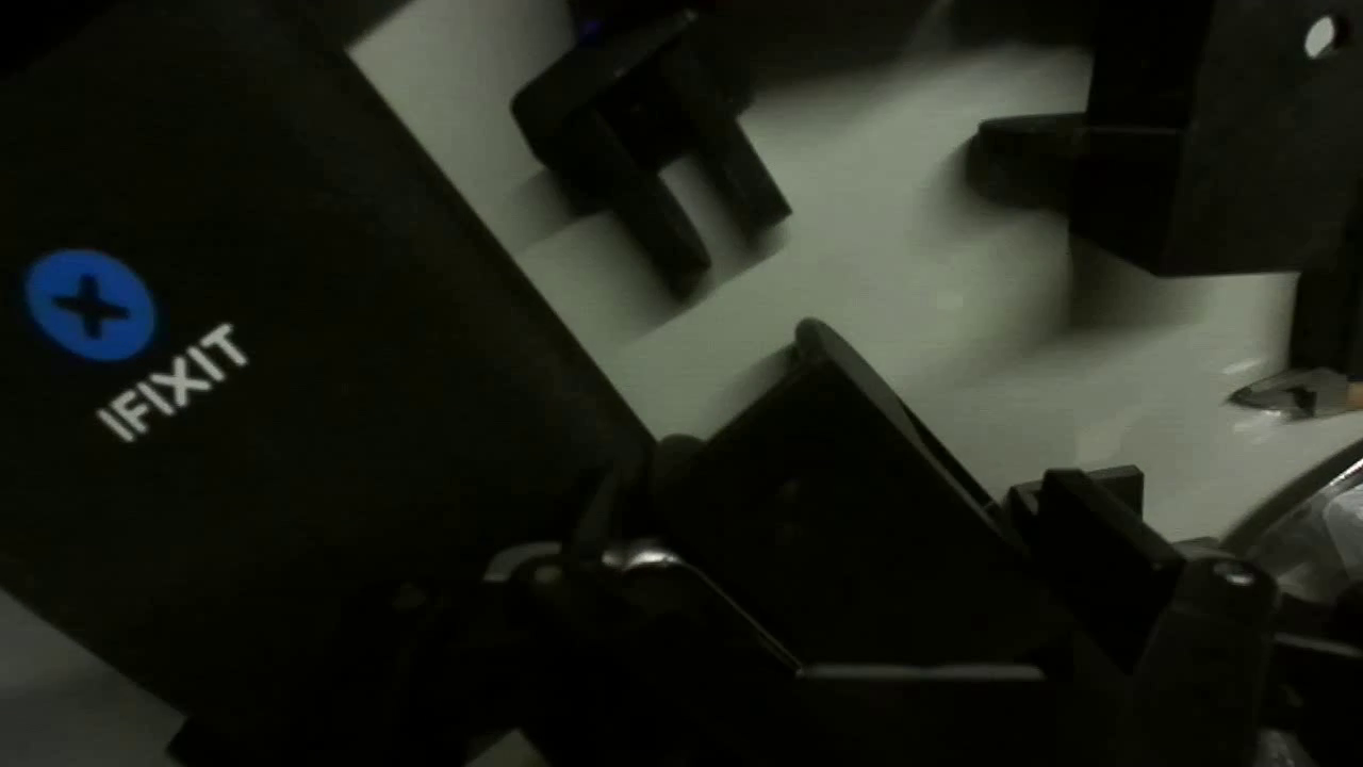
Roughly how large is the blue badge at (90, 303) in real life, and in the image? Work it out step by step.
Physical span ≈ 2.2 cm
Opposite edges: (90, 249), (90, 360)
Span in pixels = 360 − 249 = 111 px
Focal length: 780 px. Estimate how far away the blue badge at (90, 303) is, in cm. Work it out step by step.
Distance from the camera = focal length × physical span ÷ span in pixels = 780 × 2.2 ÷ 111 = 15.5 cm
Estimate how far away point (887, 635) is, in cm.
17.0
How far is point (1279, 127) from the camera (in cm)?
13.1
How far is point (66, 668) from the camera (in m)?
0.192
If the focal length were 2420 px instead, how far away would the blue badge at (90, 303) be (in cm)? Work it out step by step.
Distance from the camera = focal length × physical span ÷ span in pixels = 2420 × 2.2 ÷ 111 = 48.0 cm
